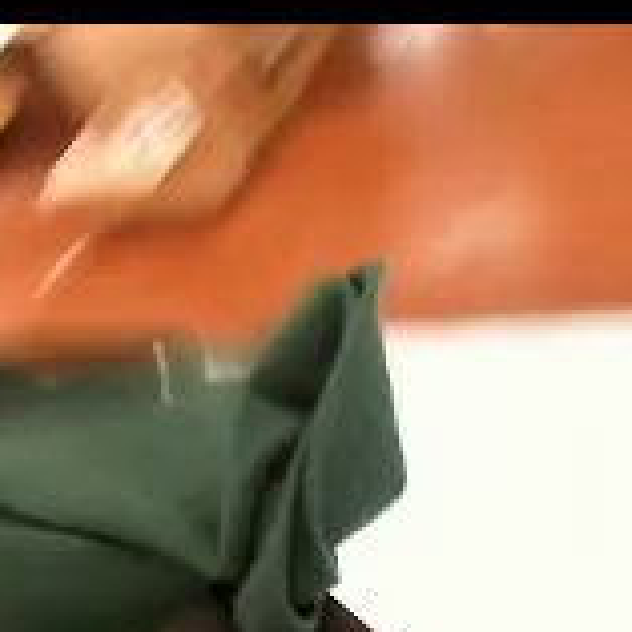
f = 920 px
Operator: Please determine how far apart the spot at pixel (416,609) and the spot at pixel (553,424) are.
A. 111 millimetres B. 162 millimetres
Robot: B
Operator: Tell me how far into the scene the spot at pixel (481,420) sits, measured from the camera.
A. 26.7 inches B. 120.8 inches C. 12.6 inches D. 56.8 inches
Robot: A
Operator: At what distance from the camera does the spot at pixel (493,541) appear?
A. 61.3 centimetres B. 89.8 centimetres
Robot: A
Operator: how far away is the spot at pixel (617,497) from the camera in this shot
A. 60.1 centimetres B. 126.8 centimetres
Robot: A
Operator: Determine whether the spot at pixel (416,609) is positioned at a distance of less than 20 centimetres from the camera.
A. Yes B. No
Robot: B
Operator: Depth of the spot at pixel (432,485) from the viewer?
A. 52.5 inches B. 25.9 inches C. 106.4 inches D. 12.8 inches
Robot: B
